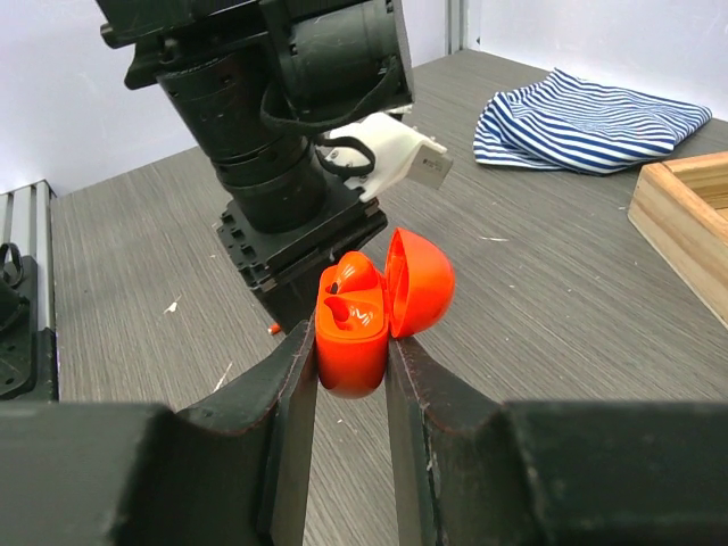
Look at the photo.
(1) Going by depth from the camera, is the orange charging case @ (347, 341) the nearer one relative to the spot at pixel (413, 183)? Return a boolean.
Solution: true
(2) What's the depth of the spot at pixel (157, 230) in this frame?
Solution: 490 mm
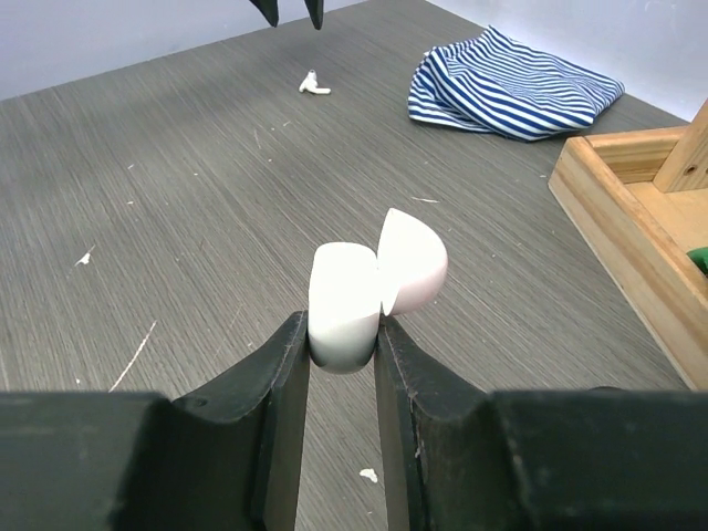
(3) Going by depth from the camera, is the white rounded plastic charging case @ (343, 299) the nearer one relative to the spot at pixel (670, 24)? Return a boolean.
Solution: true
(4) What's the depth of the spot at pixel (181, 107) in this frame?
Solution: 498 mm
